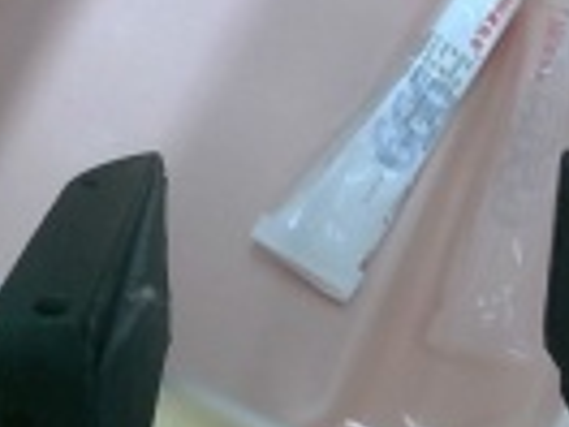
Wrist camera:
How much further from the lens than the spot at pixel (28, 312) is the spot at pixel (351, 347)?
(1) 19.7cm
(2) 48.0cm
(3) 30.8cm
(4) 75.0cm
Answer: 1
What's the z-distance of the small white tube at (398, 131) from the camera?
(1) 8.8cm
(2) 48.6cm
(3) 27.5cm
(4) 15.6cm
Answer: 3
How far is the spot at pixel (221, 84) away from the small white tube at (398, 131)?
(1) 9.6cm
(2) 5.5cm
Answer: 2
